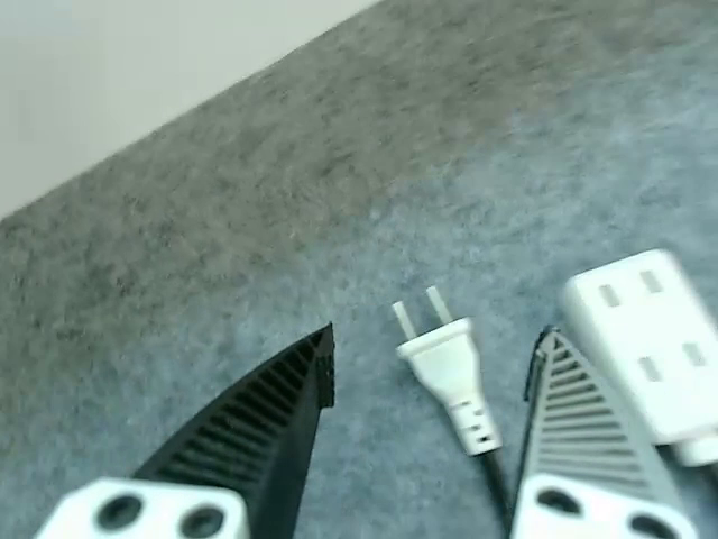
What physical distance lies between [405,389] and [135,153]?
16.6cm

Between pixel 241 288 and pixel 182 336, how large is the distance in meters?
0.029

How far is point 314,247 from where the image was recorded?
195 mm

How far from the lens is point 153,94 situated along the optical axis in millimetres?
226

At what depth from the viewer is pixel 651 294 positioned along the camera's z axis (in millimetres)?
144

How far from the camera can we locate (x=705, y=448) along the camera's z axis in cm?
12.9

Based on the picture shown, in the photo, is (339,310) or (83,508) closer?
(83,508)

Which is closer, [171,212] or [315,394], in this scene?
[315,394]

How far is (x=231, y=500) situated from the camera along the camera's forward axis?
7.5cm

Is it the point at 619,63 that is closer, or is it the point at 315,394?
the point at 315,394

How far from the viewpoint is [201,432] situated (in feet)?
0.300

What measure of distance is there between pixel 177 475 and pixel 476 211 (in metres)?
0.137

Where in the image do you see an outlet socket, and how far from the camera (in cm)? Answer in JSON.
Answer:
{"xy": [657, 337], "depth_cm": 13.8}

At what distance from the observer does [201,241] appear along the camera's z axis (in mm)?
209

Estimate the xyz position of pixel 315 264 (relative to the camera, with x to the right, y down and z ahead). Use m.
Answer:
(-0.016, -0.002, 0.192)

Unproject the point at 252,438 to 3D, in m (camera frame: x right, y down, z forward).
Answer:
(-0.019, 0.031, 0.092)

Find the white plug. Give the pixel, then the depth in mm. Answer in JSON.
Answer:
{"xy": [448, 365], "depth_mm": 159}

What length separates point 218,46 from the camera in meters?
0.221

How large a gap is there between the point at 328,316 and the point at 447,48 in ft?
0.405
